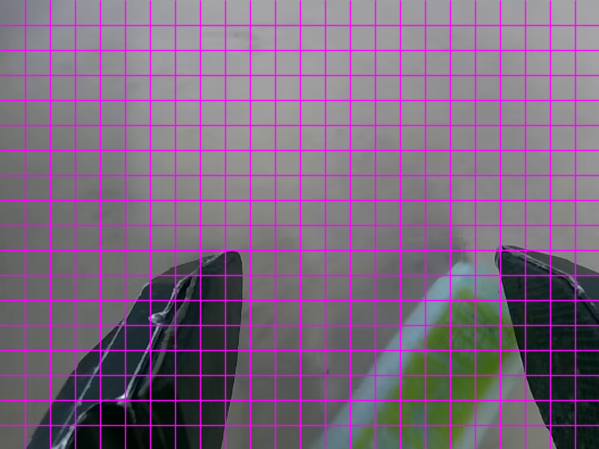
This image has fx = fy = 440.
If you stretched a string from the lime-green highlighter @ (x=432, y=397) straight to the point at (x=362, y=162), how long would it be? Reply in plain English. From the lime-green highlighter @ (x=432, y=397) to the point at (x=362, y=162) it is 2.3 inches.
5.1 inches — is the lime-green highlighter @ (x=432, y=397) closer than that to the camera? yep
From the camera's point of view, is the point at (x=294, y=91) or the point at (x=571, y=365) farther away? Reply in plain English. Of the point at (x=571, y=365) and the point at (x=294, y=91), the more distant from the viewpoint is the point at (x=294, y=91).
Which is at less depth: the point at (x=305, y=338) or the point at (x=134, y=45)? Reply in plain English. Out of the point at (x=305, y=338) and the point at (x=134, y=45), closest to the camera is the point at (x=305, y=338).
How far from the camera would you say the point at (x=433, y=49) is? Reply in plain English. The point at (x=433, y=49) lies at roughly 5.0 inches from the camera.
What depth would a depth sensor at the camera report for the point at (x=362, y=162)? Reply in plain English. The depth at the point at (x=362, y=162) is 4.5 inches.
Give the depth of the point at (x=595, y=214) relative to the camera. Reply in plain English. Measured from the camera, the point at (x=595, y=214) is 4.4 inches away.
